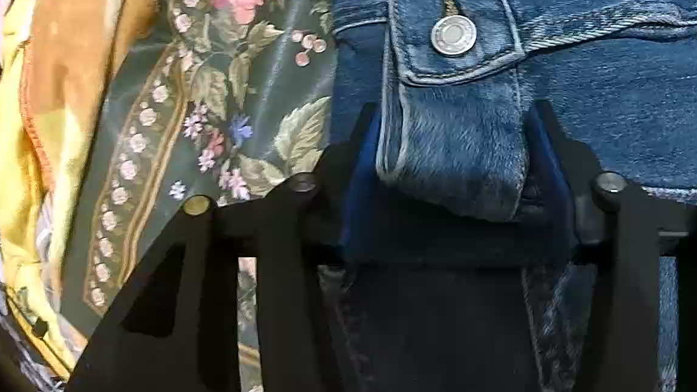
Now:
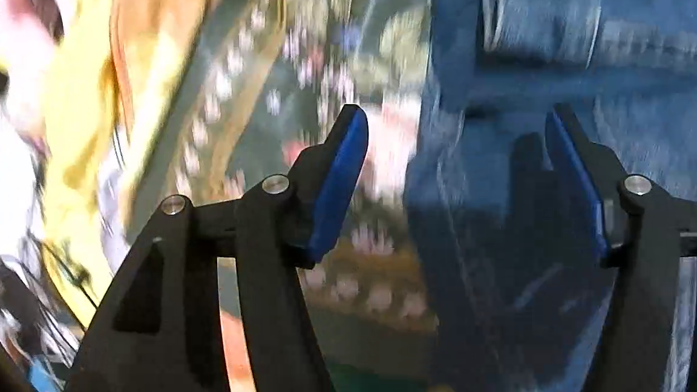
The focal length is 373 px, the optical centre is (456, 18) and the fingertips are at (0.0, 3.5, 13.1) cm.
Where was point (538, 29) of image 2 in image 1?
[453, 159]
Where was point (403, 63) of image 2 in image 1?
[302, 159]
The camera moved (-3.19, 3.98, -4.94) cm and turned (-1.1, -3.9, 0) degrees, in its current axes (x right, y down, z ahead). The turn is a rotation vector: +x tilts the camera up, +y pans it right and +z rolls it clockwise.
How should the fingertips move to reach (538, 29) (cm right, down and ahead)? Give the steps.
Same point in image 1: (453, 159)
Lens distortion: small
With the camera's turn undone = (453, 159) rotated by (1.1, 3.9, 0) degrees = (478, 151)
Parallax in y = 151 - 29 = 122 px
Pixels from centre = 151 - 18 = 133 px
Depth = (focal length · move down - pixels from centre · move ahead) / parallax = (373 · 3.98 - 133 · (-4.94)) / 122 = (1484.54 - (-657.02)) / 122 = 2141.56 / 122 = 17.6 cm
Right of the camera = (x - centre x) · depth / focal length = (538 - 456) · 17.6 / 373 = 3.9 cm
Down from the camera = (y - centre y) · depth / focal length = (29 - 18) · 17.6 / 373 = 0.5 cm
From the fingertips = (right, down, depth) - fingertips = (3.9, 0.5, 17.6) - (0.0, 3.5, 13.1) = (3.9, -3.0, 4.5) cm
Between the fingers? no
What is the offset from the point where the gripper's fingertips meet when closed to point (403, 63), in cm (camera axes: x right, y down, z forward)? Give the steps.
Same point in image 1: (302, 159)
Lens distortion: too large to triangulate
Estimated depth ≈ 21.1 cm
Right of the camera = (x - centre x) · depth / focal length = (403 - 456) · 21.1 / 373 = -3.0 cm
Down from the camera = (y - centre y) · depth / focal length = (63 - 18) · 21.1 / 373 = 2.5 cm
From the fingertips = (right, down, depth) - fingertips = (-3.0, 2.5, 21.1) - (0.0, 3.5, 13.1) = (-3.0, -1.0, 8.0) cm
Between the fingers? no
